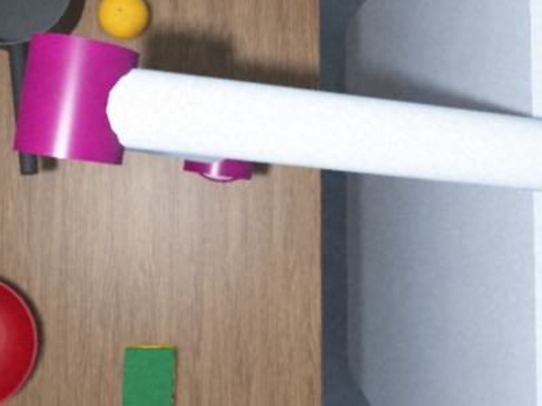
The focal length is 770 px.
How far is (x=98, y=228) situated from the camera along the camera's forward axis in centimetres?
109.5

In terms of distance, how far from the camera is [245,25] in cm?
109.2

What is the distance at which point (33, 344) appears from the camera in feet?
3.471

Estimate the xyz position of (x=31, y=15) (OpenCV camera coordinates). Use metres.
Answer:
(-0.330, -0.260, 1.074)

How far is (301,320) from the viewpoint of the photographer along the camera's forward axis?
1114 mm

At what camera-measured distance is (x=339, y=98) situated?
636 mm

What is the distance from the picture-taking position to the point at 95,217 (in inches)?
43.08

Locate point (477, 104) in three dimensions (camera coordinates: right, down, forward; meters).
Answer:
(0.238, -0.113, 0.871)

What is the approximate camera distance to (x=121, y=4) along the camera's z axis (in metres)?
1.023

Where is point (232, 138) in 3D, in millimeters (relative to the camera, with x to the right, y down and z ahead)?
(-30, -52, 617)

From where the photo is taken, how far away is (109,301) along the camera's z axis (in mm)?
1100

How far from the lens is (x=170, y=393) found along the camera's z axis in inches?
42.53
